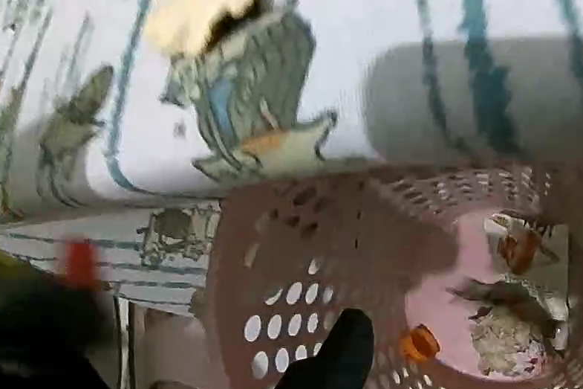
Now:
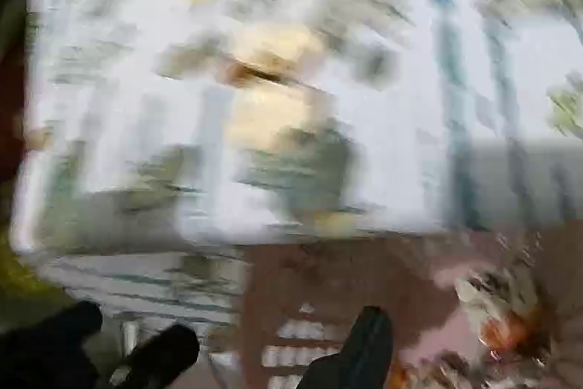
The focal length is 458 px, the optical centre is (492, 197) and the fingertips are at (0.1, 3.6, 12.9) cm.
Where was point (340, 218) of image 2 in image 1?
[295, 141]
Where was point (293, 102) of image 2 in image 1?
out of view
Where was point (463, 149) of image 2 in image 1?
[487, 18]
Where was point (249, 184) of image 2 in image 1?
[177, 103]
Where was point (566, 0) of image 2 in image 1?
out of view
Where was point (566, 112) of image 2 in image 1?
out of view
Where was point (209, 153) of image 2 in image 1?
[130, 70]
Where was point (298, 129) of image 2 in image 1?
[238, 16]
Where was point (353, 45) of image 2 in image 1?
out of view
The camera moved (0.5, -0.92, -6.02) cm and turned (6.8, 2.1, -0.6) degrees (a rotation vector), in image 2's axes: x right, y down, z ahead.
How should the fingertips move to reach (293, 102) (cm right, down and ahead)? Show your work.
Same point in image 1: out of view, so can't triangulate
Depth by eye ≈ 16.2 cm
Right of the camera ≈ -7.7 cm
Down from the camera ≈ -3.7 cm
From the fingertips = (right, down, depth) - fingertips = (-7.7, -3.7, 16.2) - (0.1, 3.6, 12.9) = (-7.8, -7.3, 3.3) cm
Between the fingers? no
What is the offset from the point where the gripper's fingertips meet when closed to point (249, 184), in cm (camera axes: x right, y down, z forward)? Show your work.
Same point in image 1: (177, 103)
Lens distortion: too large to triangulate
Depth by eye ≈ 15.4 cm
Right of the camera ≈ -9.1 cm
Down from the camera ≈ -0.5 cm
From the fingertips = (right, down, depth) - fingertips = (-9.1, -0.5, 15.4) - (0.1, 3.6, 12.9) = (-9.2, -4.1, 2.5) cm
Between the fingers? no
